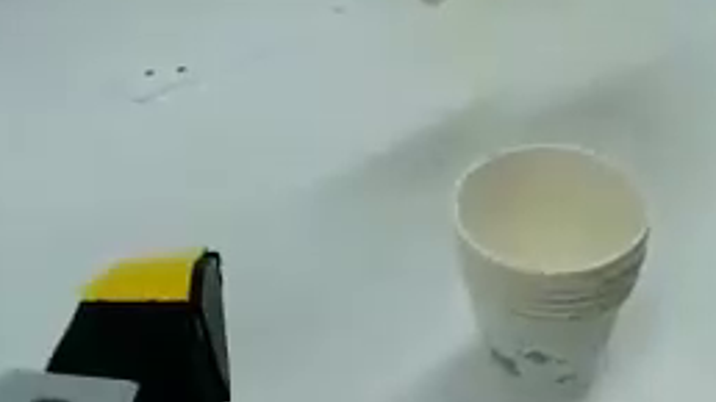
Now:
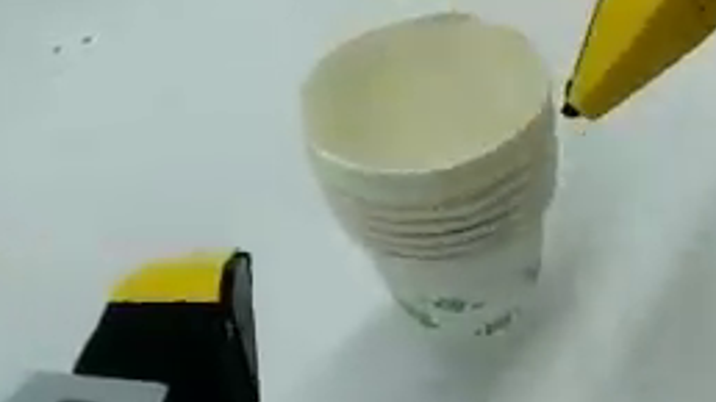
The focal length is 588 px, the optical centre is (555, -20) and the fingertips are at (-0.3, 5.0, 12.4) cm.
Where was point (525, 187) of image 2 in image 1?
[615, 279]
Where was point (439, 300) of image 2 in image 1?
[528, 353]
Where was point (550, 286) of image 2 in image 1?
[612, 352]
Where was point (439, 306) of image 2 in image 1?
[527, 358]
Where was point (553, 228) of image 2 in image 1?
[625, 308]
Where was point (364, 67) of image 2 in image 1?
[509, 175]
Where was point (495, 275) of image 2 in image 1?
[577, 340]
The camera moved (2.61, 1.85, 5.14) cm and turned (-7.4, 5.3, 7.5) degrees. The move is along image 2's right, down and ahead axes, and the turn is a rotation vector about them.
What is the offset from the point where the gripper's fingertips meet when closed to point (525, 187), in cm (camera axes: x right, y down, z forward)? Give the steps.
Match in image 1: (615, 279)
Lens distortion: too large to triangulate
Depth ≈ 15.0 cm
Right of the camera ≈ -0.8 cm
Down from the camera ≈ 5.5 cm
Offset = (right, down, depth) - fingertips = (-0.8, 5.5, 15.0) - (-0.3, 5.0, 12.4) = (-0.5, 0.5, 2.6) cm
Between the fingers? no
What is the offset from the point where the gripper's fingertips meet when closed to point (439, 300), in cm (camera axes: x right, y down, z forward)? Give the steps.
Match in image 1: (528, 353)
Lens distortion: too large to triangulate
Depth ≈ 16.1 cm
Right of the camera ≈ -3.6 cm
Down from the camera ≈ 10.0 cm
Offset = (right, down, depth) - fingertips = (-3.6, 10.0, 16.1) - (-0.3, 5.0, 12.4) = (-3.3, 5.0, 3.7) cm
Between the fingers? no
